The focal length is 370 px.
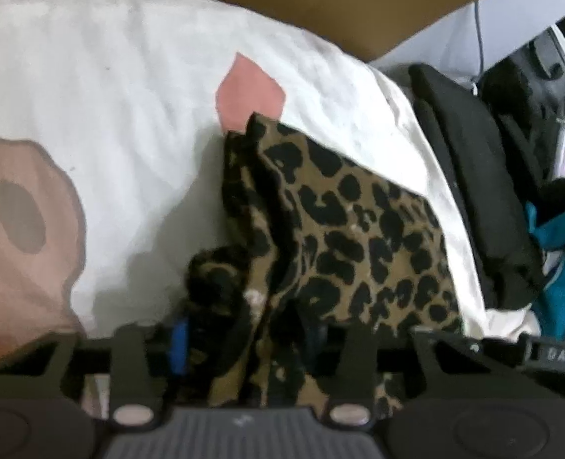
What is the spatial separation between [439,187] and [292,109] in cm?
16.7

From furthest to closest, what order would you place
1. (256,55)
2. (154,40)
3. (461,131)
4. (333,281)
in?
(461,131) → (256,55) → (154,40) → (333,281)

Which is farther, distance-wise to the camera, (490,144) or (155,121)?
(490,144)

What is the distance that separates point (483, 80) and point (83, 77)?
56.6 centimetres

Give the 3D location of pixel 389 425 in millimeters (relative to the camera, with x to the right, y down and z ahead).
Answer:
(20, 35, 59)

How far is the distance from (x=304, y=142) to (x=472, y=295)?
0.233 m

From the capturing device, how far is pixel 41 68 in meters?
0.147

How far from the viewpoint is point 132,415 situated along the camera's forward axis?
2.29 inches

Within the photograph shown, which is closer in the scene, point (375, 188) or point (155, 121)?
point (155, 121)

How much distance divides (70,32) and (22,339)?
16.8 centimetres

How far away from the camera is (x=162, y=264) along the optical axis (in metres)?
0.157

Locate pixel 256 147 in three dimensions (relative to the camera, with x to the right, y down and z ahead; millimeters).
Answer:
(-12, -37, 166)

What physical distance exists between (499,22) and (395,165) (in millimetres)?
272

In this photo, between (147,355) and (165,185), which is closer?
(147,355)

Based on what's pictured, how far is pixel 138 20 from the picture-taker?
199 millimetres

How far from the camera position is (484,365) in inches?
2.94

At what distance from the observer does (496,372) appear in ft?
0.230

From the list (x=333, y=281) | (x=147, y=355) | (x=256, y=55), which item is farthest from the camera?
(x=256, y=55)

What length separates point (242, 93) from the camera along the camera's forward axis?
23.0 cm

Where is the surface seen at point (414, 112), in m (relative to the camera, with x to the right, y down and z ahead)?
(0.152, -0.131, 0.387)

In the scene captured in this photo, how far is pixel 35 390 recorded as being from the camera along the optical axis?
0.058 m

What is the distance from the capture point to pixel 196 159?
18.9 cm

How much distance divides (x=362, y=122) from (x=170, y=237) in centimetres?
20.2
